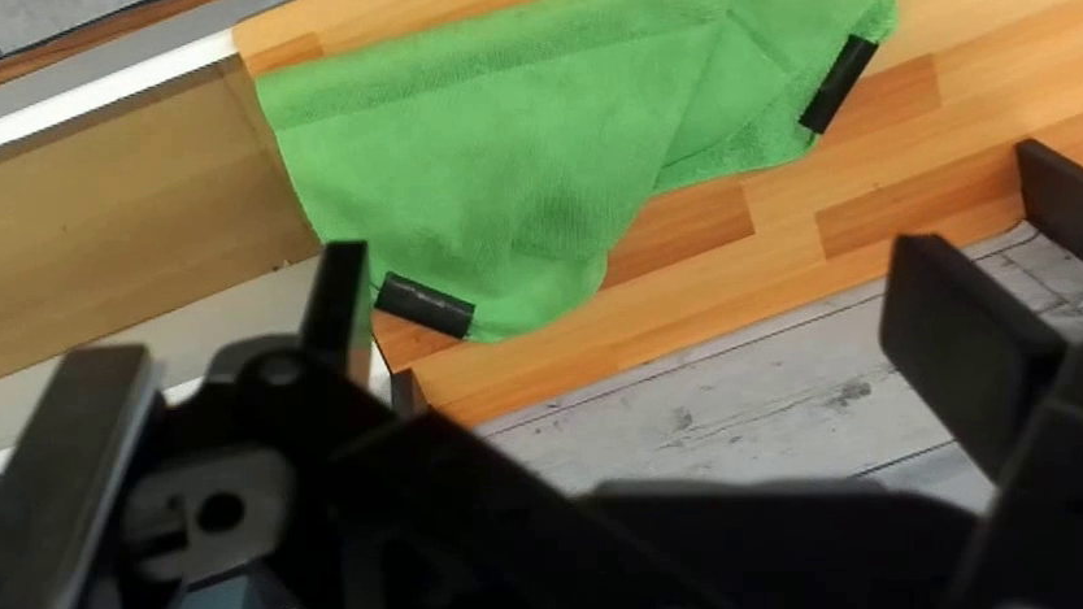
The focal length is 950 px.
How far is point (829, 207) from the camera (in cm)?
46.4
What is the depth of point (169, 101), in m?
0.537
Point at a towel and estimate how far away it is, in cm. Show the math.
Location: (525, 126)
Opposite edges: (312, 226), (823, 86)
Size in the image = sqrt((823 - 312)^2 + (226 - 86)^2) = 530 px
True size ≈ 24.3 cm
Distance from the camera = focal length * true size / size in the image = 950 * 24.3 / 530 = 43.6 cm
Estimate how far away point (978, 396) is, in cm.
13.3
